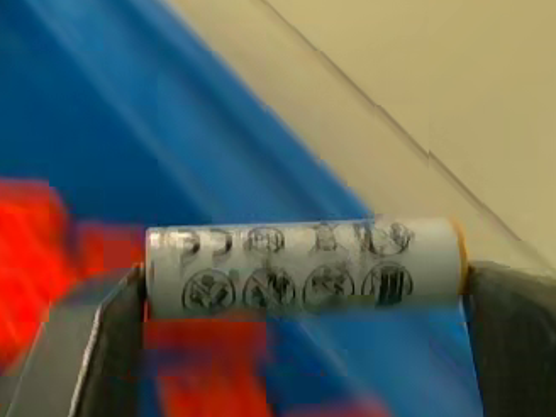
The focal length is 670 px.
> Measure the battery for me, longest side. Report lengths in metres. Round it. Return JSON.
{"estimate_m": 0.05}
> Looking at this photo, what's the depth of the battery? Report lengths in metres. Round it. Return JSON.
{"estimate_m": 0.10}
